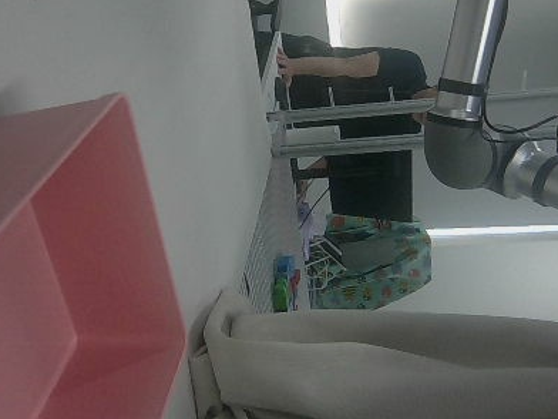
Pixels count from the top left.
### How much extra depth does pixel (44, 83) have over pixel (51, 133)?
14.5 centimetres

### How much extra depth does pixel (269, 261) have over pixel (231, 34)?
30.2 centimetres

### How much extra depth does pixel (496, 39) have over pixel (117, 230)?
57.0 centimetres

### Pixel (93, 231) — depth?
52.7 centimetres

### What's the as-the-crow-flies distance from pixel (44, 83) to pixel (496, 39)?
79.9 centimetres

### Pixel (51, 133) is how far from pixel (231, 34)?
94.8 centimetres

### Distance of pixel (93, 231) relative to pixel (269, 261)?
109.3 centimetres

